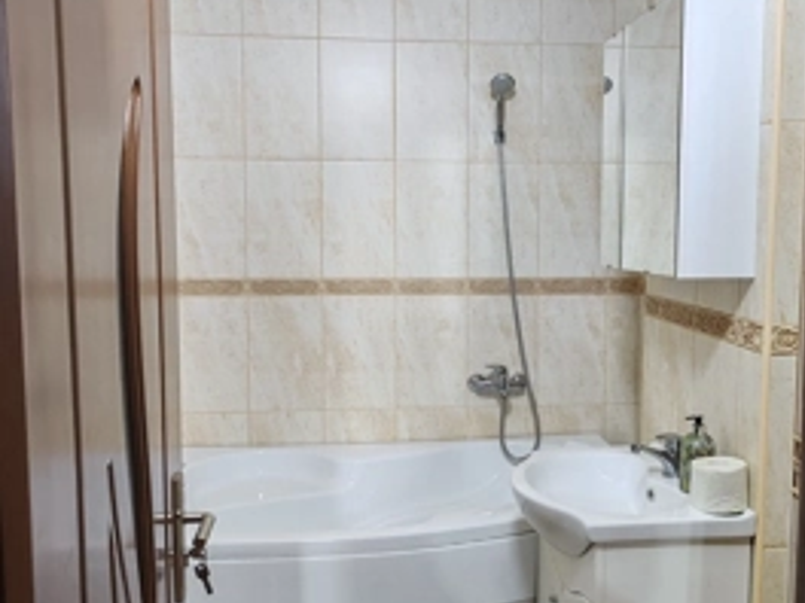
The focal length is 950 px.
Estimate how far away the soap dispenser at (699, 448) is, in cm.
210.7
